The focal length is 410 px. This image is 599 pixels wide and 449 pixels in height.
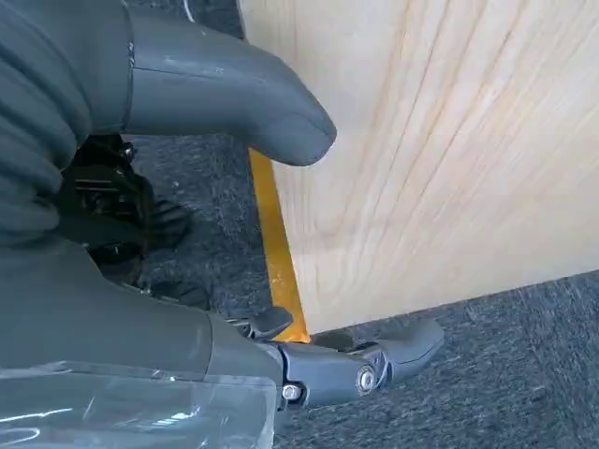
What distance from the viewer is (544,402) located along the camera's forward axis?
2.180ft

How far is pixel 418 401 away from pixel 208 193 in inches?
20.29

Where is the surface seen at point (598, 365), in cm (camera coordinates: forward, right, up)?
(68.1, 54.3, -25.6)

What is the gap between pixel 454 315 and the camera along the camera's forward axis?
719 mm

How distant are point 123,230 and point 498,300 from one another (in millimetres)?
653

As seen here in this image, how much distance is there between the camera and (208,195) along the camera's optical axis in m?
0.736

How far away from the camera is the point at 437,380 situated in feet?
2.234

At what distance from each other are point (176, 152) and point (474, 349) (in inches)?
25.49

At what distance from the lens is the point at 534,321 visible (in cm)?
70.9

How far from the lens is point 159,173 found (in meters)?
0.753

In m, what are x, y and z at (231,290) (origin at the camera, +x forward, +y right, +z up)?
(0.687, -0.111, -0.110)

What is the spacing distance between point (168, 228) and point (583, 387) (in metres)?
0.776

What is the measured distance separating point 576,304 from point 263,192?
623 mm

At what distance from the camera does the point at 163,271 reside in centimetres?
70.3

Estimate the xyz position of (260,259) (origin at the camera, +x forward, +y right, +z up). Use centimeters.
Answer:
(70.4, -6.5, -6.0)

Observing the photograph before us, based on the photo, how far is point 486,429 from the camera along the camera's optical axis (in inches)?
25.70

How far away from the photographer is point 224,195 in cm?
73.5

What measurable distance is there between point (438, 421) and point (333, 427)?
0.584ft
